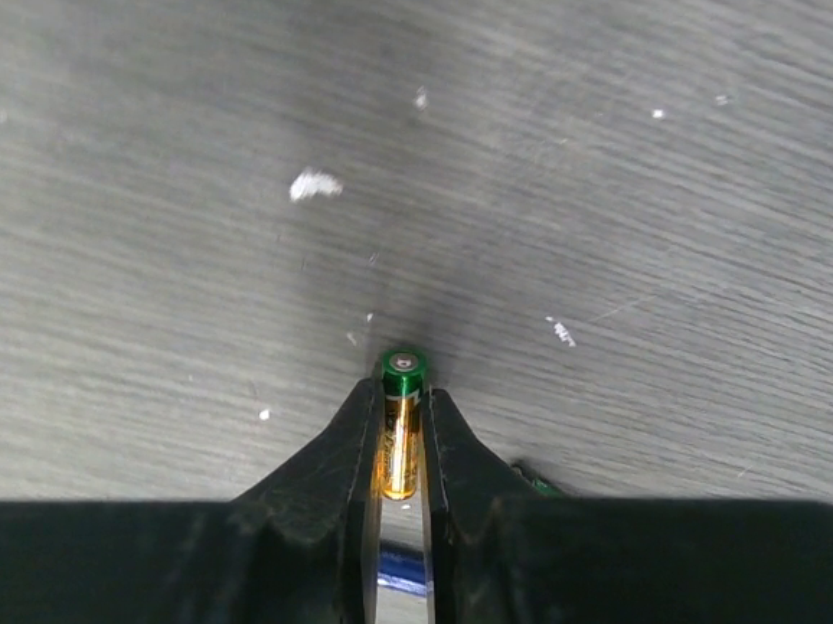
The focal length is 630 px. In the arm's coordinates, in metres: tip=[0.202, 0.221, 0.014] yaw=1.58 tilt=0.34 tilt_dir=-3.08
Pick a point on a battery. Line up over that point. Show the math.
Battery: at (401, 451)
Where the gripper would land: (403, 387)
Error right in the image ≈ 0.000 m
Error up in the image ≈ -0.011 m
Image right, in the arm's axes = (cos(yaw), sin(yaw)) = (cos(1.58), sin(1.58)) = (-0.009, 1.000)
Image up, in the arm's axes = (-sin(yaw), cos(yaw)) = (-1.000, -0.009)
Move = error right × image right + error up × image up = 0.000 × (-0.009, 1.000) + (-0.011) × (-1.000, -0.009) = (0.011, 0.000) m
Goal = tip + move = (0.202, 0.221) + (0.011, 0.000) = (0.213, 0.221) m
Length of the move = √(0.011² + 0.000²) = 0.011 m
Lined up before the move (within 0.02 m)? 0.011 < 0.02, so yes
